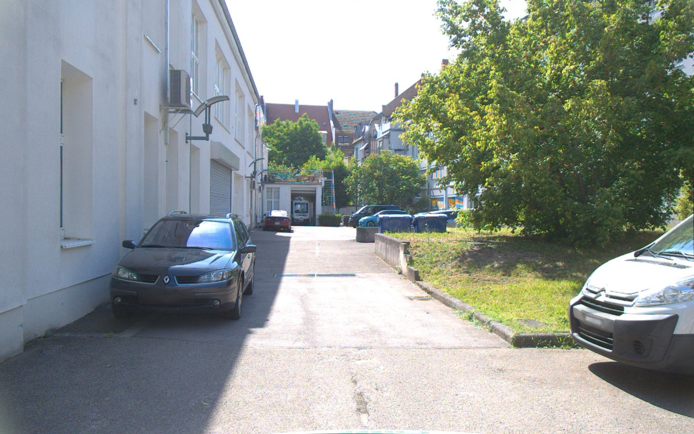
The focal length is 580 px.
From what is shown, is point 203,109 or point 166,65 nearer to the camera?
point 166,65

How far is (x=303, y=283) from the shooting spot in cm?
1307

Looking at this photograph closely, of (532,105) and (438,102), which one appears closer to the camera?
(532,105)

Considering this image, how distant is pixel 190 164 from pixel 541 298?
33.5ft

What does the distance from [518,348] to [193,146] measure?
13.4 m

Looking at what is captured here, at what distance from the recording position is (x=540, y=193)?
45.5ft

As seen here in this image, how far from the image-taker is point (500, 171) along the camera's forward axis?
13428 mm

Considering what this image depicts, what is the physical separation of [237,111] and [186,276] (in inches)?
959

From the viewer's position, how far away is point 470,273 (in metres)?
12.7

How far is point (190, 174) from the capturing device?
15984 millimetres

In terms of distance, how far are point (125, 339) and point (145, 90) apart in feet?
19.3

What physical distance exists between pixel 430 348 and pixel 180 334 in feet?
9.99

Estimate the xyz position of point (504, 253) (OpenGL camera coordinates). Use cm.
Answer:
(353, -88, -1356)

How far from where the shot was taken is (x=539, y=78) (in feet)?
53.5

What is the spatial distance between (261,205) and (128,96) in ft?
152

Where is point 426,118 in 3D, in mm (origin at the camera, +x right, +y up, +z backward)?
(2117, 2602, -16799)

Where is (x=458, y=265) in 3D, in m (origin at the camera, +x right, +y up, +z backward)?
(2.43, -1.13, -13.39)

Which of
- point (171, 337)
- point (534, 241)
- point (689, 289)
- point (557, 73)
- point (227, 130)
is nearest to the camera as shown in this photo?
point (689, 289)

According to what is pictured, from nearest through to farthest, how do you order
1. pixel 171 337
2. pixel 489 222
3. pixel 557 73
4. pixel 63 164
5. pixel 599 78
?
pixel 171 337 < pixel 63 164 < pixel 599 78 < pixel 557 73 < pixel 489 222

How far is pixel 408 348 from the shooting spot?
6.78 metres

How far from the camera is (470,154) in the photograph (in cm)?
1475

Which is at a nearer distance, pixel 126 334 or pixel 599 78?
pixel 126 334

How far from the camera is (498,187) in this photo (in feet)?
47.1
